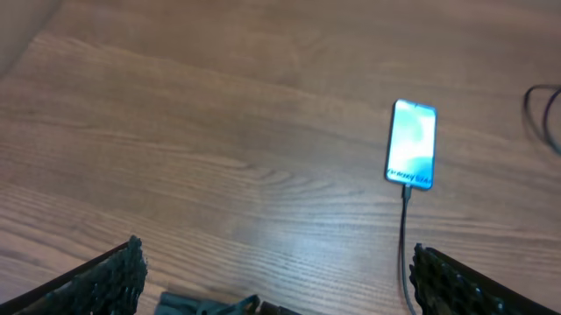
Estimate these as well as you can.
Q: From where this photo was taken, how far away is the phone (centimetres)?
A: 46.7 cm.
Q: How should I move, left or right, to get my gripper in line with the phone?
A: Right.
